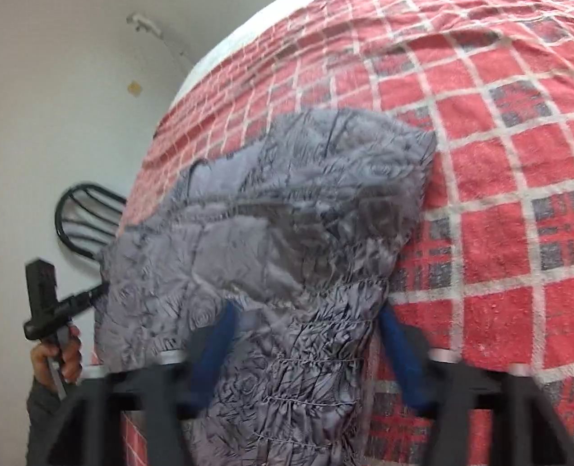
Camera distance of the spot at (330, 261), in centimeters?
15.9
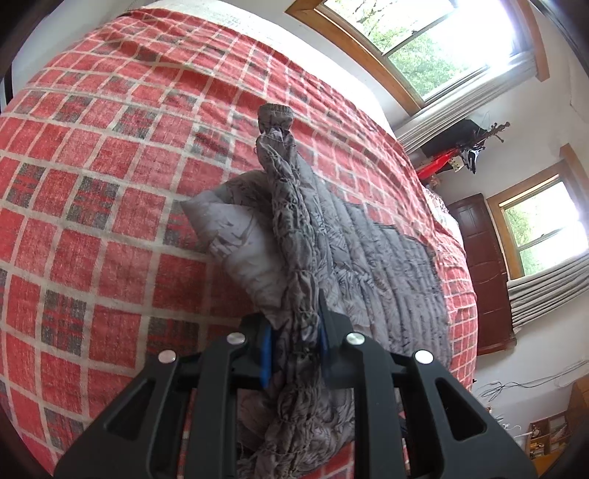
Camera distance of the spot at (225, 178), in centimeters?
21.5
